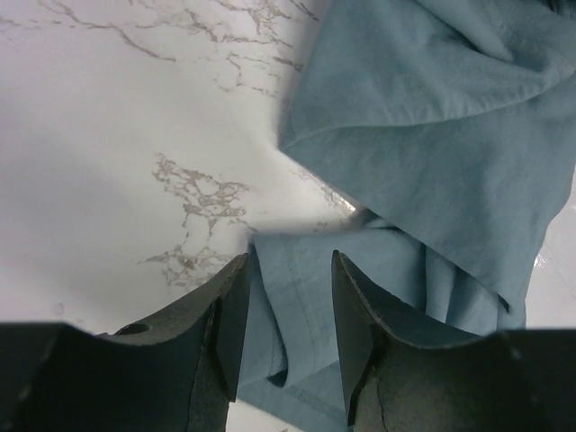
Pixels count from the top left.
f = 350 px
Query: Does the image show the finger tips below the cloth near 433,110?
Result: yep
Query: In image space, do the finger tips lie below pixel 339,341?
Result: nope
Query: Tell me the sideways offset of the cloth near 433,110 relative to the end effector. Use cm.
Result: 7.0 right
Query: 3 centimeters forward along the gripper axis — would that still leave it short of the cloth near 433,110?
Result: yep
